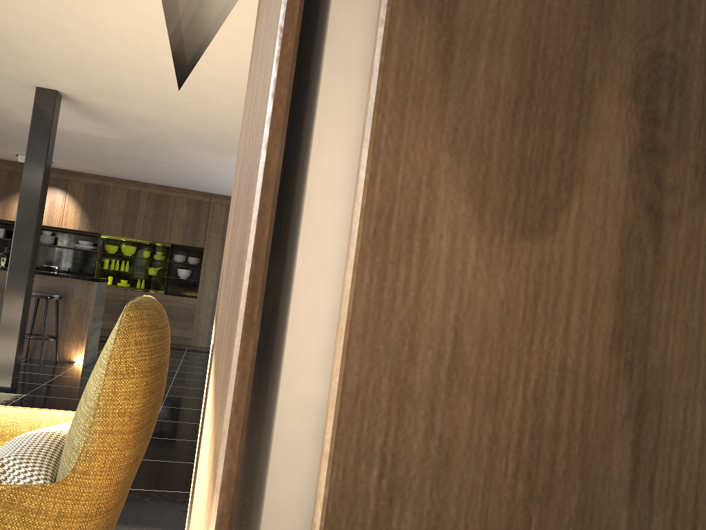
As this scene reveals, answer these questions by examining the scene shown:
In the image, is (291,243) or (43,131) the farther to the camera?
(43,131)

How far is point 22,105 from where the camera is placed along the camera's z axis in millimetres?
6210

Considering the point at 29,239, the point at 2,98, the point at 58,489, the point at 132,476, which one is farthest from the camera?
the point at 2,98

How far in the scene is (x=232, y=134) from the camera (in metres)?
6.25

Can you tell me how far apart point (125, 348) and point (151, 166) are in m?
7.84

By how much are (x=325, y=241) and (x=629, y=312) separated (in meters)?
0.22

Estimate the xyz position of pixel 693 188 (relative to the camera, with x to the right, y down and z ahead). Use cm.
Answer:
(24, -6, 44)

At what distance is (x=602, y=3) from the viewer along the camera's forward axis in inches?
16.7

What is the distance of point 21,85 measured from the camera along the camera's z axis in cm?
547

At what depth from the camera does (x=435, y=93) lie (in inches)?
15.5

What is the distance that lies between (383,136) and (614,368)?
0.73 feet

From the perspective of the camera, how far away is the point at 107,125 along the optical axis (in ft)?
21.6

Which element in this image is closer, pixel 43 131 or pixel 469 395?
pixel 469 395

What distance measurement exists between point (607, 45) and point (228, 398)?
349mm

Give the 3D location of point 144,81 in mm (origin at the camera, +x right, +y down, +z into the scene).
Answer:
(-1673, -1541, 4904)

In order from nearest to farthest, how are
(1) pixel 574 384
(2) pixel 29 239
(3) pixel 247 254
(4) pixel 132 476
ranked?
(3) pixel 247 254 < (1) pixel 574 384 < (4) pixel 132 476 < (2) pixel 29 239

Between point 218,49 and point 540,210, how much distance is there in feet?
13.2

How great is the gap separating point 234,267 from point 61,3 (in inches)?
149

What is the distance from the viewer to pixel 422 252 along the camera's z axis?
391 millimetres

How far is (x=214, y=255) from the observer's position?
34.6 feet

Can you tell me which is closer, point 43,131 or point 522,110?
point 522,110

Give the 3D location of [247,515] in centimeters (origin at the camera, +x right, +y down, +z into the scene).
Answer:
(-8, 19, 48)

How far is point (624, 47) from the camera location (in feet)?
1.40
